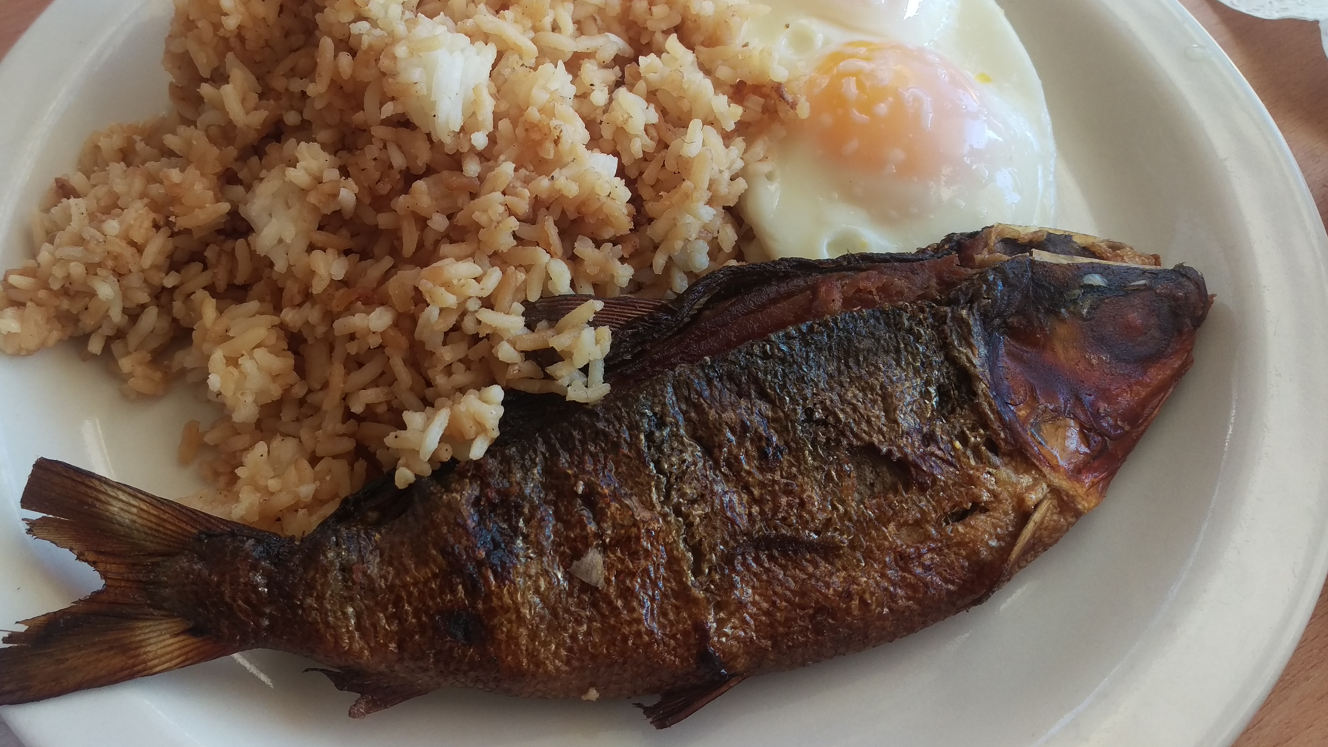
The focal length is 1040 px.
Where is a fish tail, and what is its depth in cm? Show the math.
Pixel: (107, 612)
Endpoints: (28, 701), (160, 499)
Span in the image = sqrt((160 - 28)^2 + (701 - 499)^2) = 241 px
Physical span: about 3.9 cm
Depth = focal length * physical span / span in the image = 1040 * 3.9 / 241 = 16.8 cm
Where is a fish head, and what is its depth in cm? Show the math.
Pixel: (1087, 359)
Endpoints: (1048, 478), (1117, 263)
Span in the image = sqrt((1117 - 1048)^2 + (478 - 263)^2) = 226 px
Physical span: about 3.9 cm
Depth = focal length * physical span / span in the image = 1040 * 3.9 / 226 = 17.9 cm
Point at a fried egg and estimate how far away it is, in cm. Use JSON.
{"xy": [881, 75], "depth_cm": 21.5}
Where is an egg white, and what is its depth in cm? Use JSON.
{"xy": [954, 32], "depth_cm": 23.4}
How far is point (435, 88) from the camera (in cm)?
18.5
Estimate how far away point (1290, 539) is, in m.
0.169
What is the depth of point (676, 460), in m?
0.166
